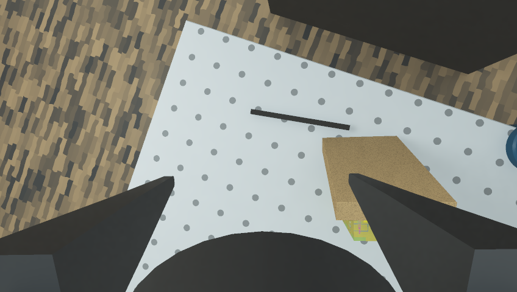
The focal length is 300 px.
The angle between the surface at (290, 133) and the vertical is 90°.
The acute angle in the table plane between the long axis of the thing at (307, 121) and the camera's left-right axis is 10°.
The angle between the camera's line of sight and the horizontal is 82°.
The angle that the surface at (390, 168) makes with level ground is 68°.
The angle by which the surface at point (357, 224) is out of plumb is 90°.
